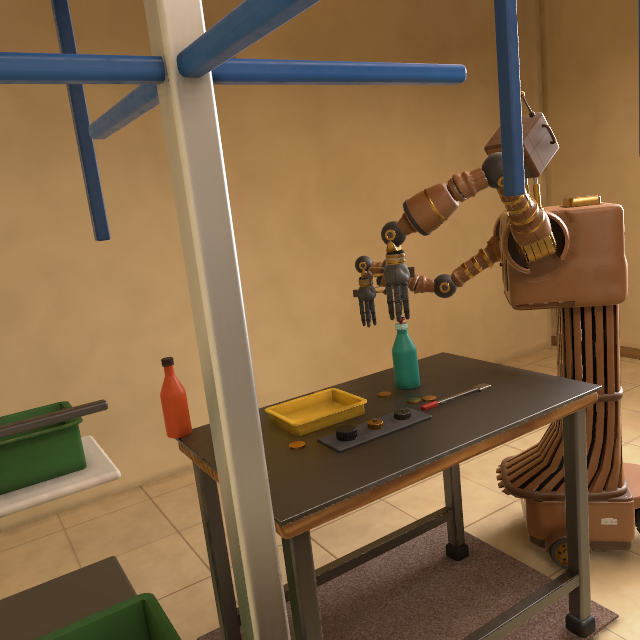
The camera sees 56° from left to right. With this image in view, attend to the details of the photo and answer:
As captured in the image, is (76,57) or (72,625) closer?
(76,57)

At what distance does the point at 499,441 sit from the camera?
1.47m

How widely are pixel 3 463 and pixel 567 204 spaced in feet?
6.52

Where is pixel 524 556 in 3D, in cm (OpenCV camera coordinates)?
(76.5, 88.5, 223.9)

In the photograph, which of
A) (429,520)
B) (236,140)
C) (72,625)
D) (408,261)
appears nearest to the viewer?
(72,625)

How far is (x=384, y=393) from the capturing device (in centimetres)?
178.5

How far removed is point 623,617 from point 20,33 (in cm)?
331.1

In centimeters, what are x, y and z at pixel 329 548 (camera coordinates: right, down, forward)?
(3.9, 93.0, 243.5)

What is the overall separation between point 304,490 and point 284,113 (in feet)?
8.81

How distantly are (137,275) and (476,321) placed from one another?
2531 mm

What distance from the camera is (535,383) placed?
1747 mm

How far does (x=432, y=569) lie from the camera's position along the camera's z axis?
2201mm

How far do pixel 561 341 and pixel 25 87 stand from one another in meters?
2.56

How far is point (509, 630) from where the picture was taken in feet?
5.31

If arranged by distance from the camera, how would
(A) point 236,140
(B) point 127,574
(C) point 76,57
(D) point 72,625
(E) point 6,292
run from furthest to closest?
(A) point 236,140 → (E) point 6,292 → (B) point 127,574 → (D) point 72,625 → (C) point 76,57

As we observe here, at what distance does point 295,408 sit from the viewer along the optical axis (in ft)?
5.63

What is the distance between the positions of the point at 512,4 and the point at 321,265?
2665mm

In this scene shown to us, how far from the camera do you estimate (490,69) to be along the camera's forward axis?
168.25 inches

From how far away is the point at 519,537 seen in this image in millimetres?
2361

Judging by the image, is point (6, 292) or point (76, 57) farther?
point (6, 292)

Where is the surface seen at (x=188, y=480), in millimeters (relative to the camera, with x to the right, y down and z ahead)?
(-706, 862, 3212)

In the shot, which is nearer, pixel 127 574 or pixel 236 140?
pixel 127 574

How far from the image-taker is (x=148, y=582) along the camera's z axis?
234.6 cm
